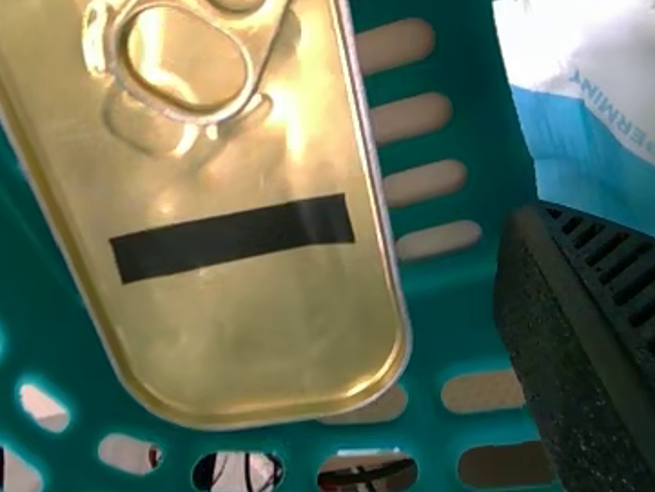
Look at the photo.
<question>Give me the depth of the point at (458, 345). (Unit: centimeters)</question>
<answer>About 17.7 cm</answer>
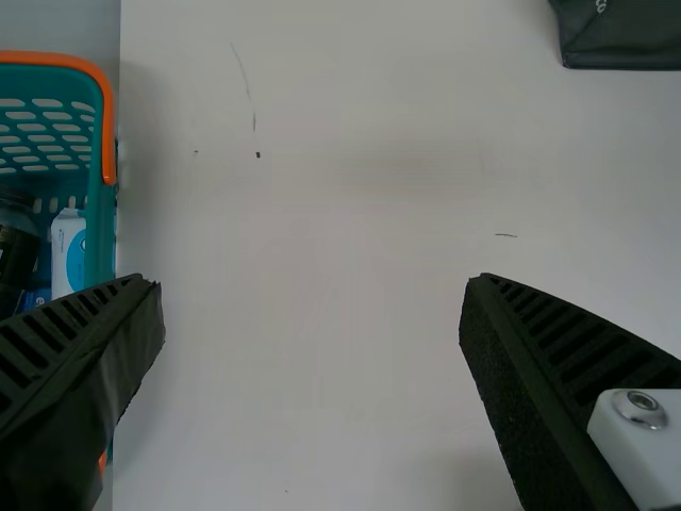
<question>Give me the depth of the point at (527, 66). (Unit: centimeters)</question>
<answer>About 47.3 cm</answer>
